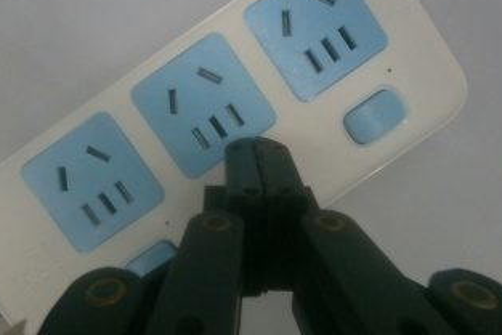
Estimate the blue switch at column 377, row 114's real width, not how big it looks in the image. Report lengths in inches.
That'd be about 0.5 in.
How far does the blue switch at column 377, row 114 extend at its longest, in inches?
Best guess, 0.7 in.
how far is the white power strip at column 318, row 68 from the blue switch at column 377, row 114 in real life
Report lengths in inches.
Straight line: 0.9 in.
At what distance from the camera does the blue switch at column 377, row 114 appear, in inches?
Estimated at 4.2 in.
Need depth of the white power strip at column 318, row 68 from the camera. Report lengths in inches.
Estimated at 4.2 in.
